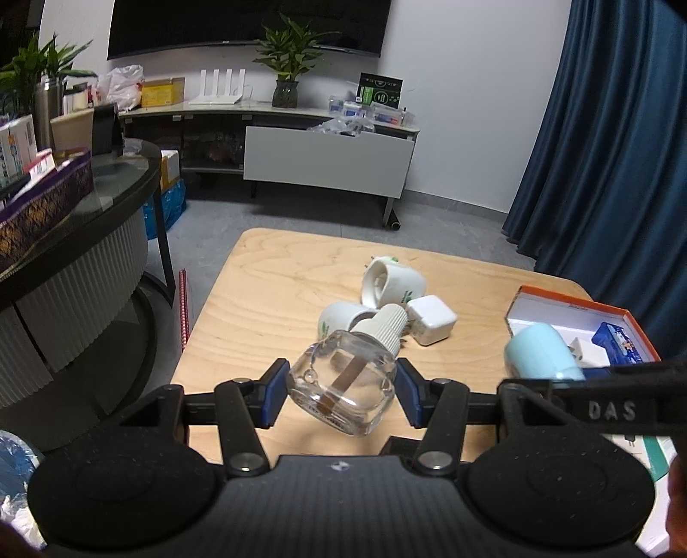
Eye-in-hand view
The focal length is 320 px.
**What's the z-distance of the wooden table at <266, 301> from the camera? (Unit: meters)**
0.315 meters

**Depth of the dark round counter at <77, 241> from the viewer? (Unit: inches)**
10.5 inches

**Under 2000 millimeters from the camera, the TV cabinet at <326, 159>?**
Yes

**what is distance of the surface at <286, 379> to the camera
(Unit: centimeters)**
13.5 centimeters

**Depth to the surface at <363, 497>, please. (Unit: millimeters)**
50 millimeters

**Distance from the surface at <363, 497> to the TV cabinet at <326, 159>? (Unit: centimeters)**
115.3 centimeters

